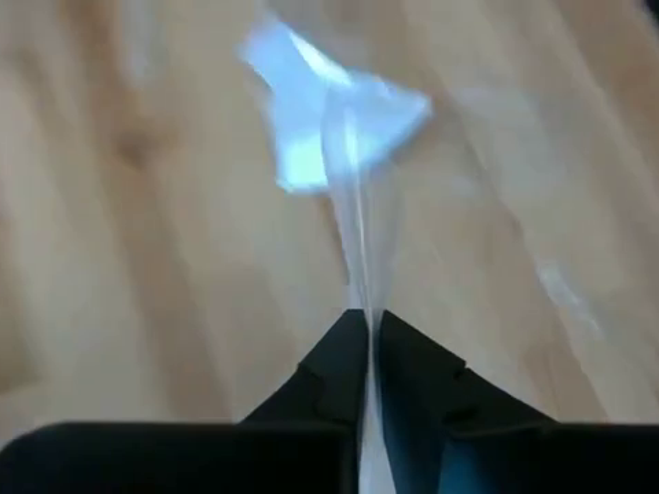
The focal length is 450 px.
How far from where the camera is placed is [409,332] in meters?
0.089

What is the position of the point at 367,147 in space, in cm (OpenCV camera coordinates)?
(2.1, -5.6, 25.3)

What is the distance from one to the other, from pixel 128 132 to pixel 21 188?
0.223ft

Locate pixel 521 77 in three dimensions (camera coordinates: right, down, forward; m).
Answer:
(0.115, -0.102, 0.269)

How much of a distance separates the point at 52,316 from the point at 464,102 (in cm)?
26.1

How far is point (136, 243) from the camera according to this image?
243 mm

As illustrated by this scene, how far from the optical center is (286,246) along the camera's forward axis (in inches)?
9.59

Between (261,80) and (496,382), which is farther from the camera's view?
(261,80)

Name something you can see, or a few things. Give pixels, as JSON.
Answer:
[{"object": "clear plastic wrapper", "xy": [341, 124]}]

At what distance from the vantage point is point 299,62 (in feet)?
0.873

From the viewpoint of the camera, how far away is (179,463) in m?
0.035

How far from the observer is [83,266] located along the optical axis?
23.9 centimetres

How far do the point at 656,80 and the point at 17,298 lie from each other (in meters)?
0.390

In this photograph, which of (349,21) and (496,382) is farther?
(349,21)

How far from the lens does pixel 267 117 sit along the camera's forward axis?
26.0 centimetres

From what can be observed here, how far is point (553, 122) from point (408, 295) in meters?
0.136

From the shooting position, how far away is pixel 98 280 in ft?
0.781
